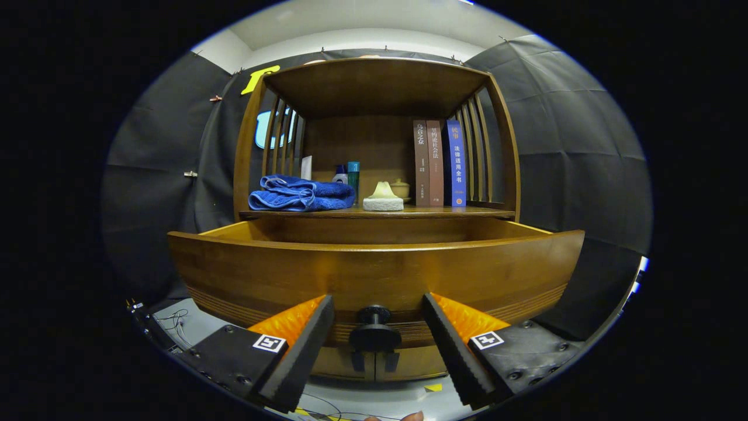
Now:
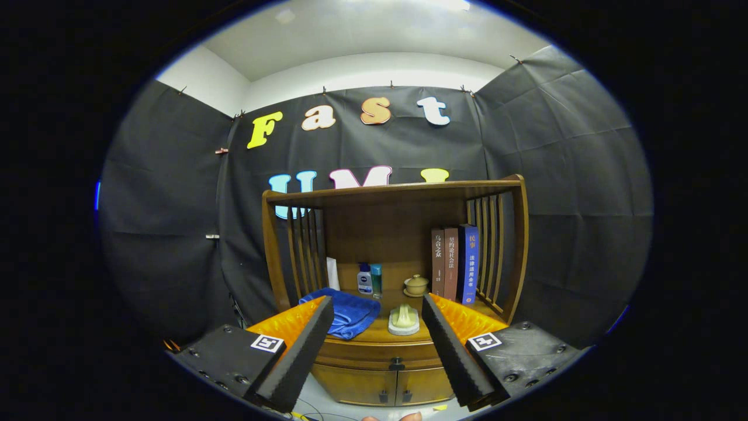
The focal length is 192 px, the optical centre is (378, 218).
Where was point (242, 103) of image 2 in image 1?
[243, 64]
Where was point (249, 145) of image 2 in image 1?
[243, 91]
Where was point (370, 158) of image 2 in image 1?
hidden
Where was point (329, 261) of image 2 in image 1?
[305, 160]
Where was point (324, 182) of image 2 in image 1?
hidden
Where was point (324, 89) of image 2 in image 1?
[322, 49]
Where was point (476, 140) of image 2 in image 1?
hidden
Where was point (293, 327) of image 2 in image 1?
on the gripper
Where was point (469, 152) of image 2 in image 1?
hidden
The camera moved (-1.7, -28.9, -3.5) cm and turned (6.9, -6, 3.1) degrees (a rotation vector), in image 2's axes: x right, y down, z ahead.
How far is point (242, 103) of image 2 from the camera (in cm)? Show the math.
In image 1: (243, 64)
Lens distortion: too large to triangulate
Depth ≈ 115.7 cm
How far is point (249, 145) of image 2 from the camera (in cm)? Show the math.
In image 1: (243, 91)
Lens distortion: too large to triangulate
Depth ≈ 105.6 cm
